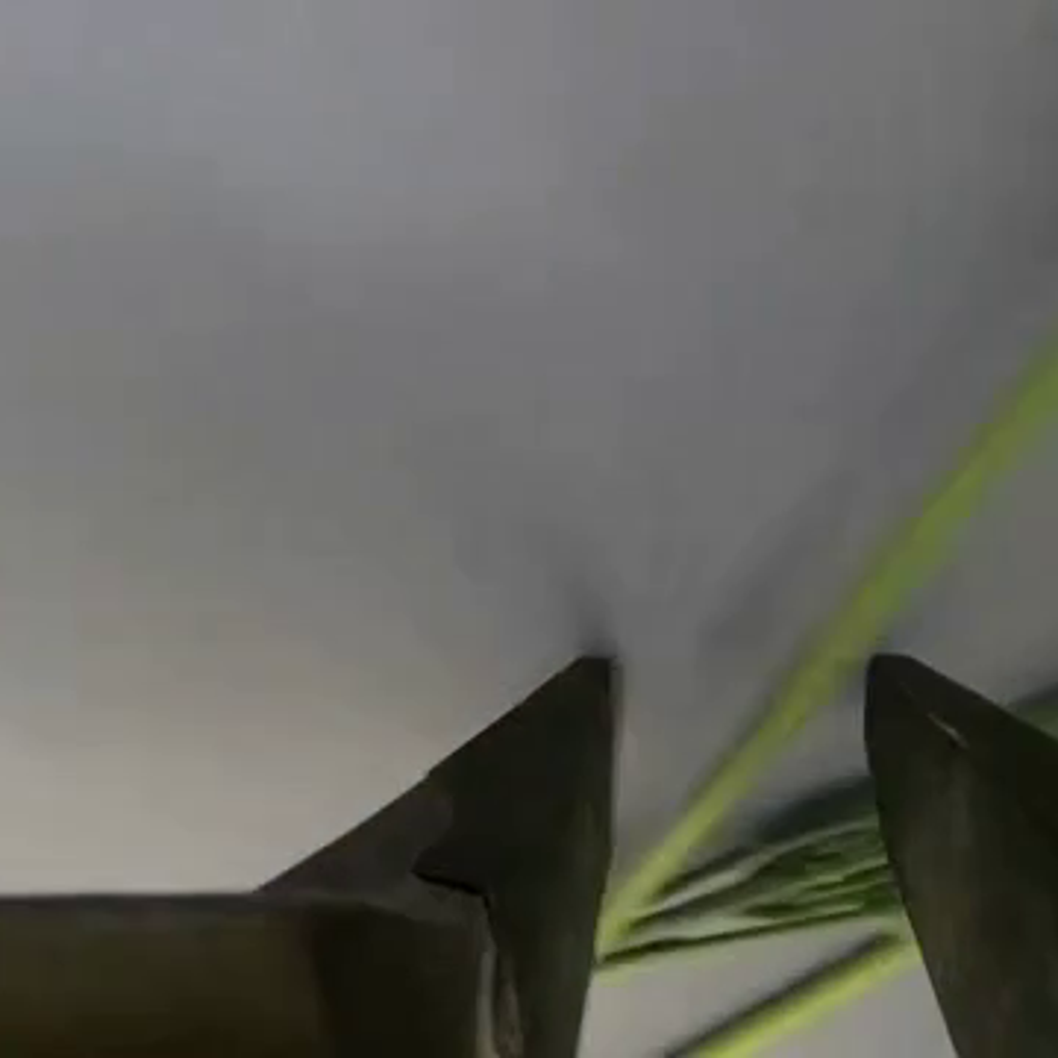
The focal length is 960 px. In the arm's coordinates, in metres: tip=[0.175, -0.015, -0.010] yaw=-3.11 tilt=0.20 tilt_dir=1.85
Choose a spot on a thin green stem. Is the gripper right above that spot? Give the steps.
Thin green stem: at (936, 530)
Spot straight below the gripper: (734, 682)
Offset right in the picture ≈ 0.021 m
Offset up in the picture ≈ 0.020 m
Picture right, in the arm's axes = (cos(yaw), sin(yaw)) = (cos(-3.11), sin(-3.11)) = (-1.000, -0.032)
Picture up, in the arm's axes = (-sin(yaw), cos(yaw)) = (0.032, -1.000)
Move = offset right · picture right + offset up · picture up = 0.021 · (-1.000, -0.032) + 0.020 · (0.032, -1.000) = (-0.020, -0.021) m
Target = tip + move = (0.175, -0.015) + (-0.020, -0.021) = (0.155, -0.036) m
Distance to move = √((-0.020)² + (-0.021)²) = 0.029 m
Lined up (within 0.02 m)? 0.029 ≥ 0.02, so no
